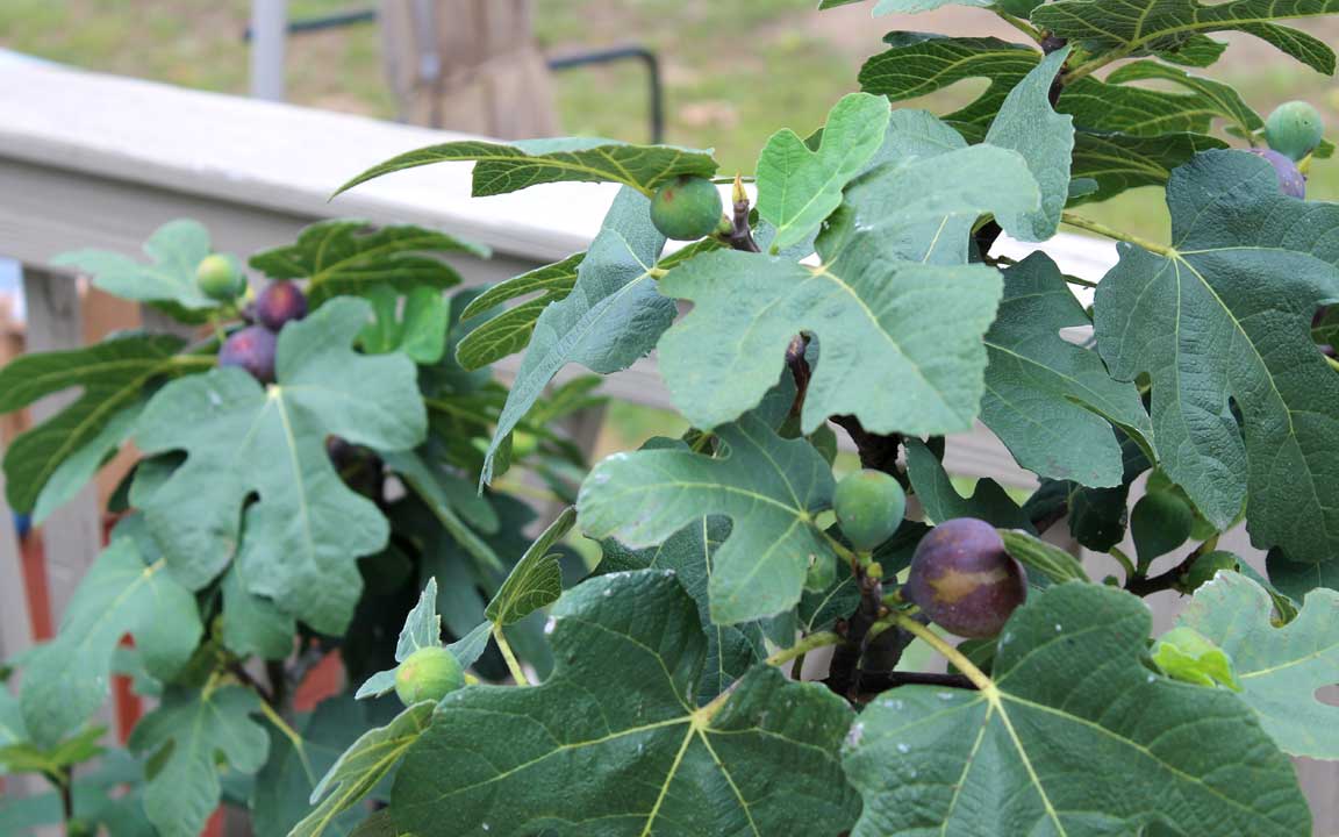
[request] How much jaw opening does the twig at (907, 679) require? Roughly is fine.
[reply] approximately 5 mm
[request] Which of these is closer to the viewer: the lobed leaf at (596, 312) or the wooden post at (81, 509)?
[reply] the lobed leaf
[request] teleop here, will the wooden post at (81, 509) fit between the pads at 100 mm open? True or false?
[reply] true
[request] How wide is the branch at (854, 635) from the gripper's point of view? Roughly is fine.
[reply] approximately 12 mm
